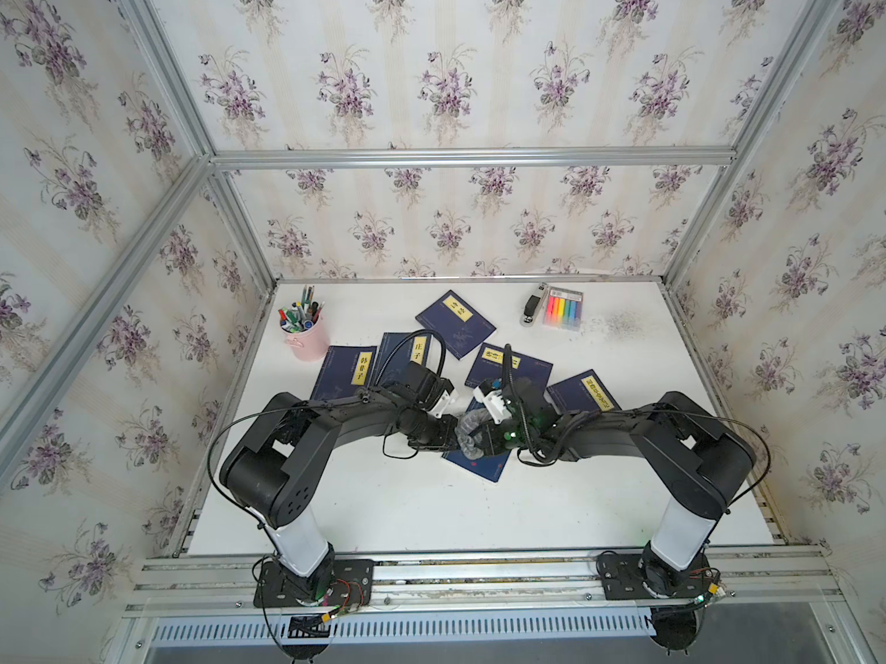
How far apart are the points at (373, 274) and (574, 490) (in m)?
0.799
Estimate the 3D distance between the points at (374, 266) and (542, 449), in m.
0.748
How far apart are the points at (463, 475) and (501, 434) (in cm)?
13.7
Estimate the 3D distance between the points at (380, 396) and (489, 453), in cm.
25.9
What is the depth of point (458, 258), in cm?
123.8
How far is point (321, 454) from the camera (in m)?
0.481
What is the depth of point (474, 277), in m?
1.279
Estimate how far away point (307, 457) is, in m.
0.474
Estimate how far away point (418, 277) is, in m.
1.275
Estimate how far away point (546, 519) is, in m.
0.826
